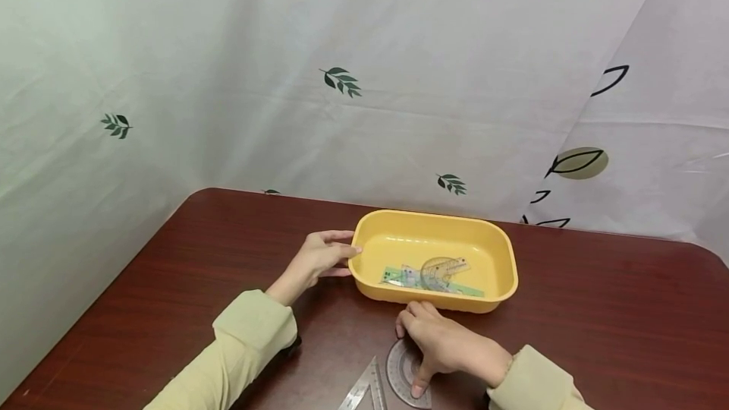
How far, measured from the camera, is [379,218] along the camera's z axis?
596 mm

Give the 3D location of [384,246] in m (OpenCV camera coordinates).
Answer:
(0.034, 0.075, 0.588)

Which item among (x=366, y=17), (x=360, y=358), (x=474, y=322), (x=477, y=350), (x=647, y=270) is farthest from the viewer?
(x=647, y=270)

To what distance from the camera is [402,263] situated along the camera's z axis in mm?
581

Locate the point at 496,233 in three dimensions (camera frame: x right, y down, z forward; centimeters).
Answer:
(22.0, 5.2, 57.8)

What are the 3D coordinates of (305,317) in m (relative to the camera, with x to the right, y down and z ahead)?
(-0.086, 0.182, 0.533)

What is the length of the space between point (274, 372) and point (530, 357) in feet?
1.020

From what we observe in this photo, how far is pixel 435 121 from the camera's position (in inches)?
21.25

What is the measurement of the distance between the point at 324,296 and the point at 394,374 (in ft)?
0.520

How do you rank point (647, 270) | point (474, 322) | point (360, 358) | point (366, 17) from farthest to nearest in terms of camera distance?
point (647, 270)
point (474, 322)
point (360, 358)
point (366, 17)

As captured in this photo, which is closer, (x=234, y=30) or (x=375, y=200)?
(x=234, y=30)

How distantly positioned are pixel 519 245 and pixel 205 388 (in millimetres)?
538

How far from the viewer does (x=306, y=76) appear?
50.6cm

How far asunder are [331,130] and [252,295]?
0.305m

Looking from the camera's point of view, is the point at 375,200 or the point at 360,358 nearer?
the point at 360,358

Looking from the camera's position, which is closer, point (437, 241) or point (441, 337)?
point (441, 337)

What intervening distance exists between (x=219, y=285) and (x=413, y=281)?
303mm

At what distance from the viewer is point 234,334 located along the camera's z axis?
0.387 m

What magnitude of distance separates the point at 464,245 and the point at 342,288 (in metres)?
0.219

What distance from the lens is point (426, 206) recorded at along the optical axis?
672 mm

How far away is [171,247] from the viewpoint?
0.610 m

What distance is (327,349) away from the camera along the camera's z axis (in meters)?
0.490

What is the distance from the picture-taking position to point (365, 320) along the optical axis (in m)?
0.520
